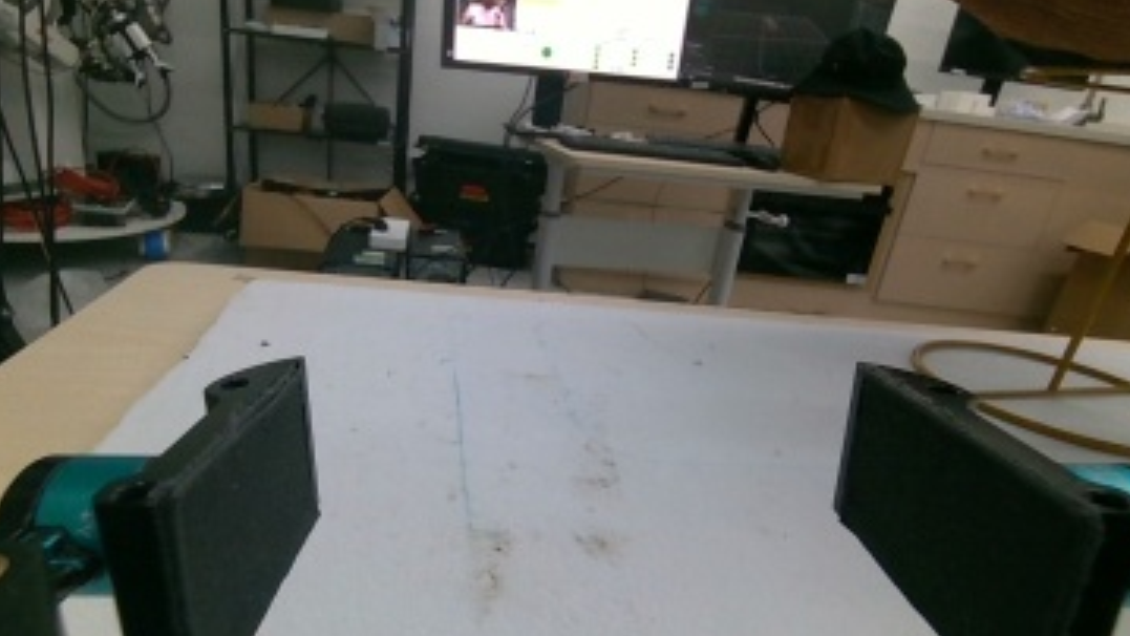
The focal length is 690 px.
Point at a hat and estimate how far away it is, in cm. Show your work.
Pixel: (860, 70)
Endpoints: (856, 97), (869, 29)
Span in the image = √((869 − 856)² + (97 − 29)²) = 69 px
Physical span ≈ 15.4 cm
Depth = focal length × physical span ÷ span in the image = 690 × 15.4 ÷ 69 = 154.0 cm
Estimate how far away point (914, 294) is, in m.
2.818
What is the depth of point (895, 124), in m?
1.565
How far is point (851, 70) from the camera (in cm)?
151.9
